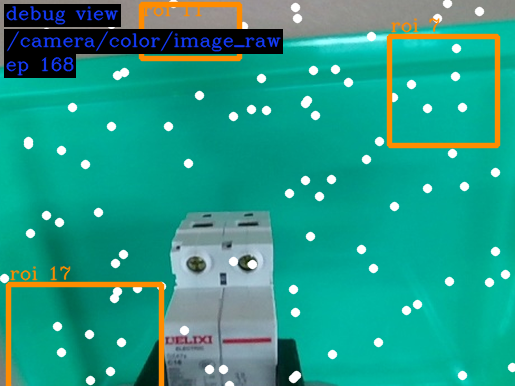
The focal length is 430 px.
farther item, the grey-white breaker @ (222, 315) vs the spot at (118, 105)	the spot at (118, 105)
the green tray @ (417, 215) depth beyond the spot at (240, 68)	2.1 inches
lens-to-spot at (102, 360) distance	11.8 inches
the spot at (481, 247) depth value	10.1 inches
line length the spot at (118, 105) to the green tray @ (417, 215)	7.0 inches
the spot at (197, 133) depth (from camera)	9.3 inches
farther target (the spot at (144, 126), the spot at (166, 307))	the spot at (166, 307)
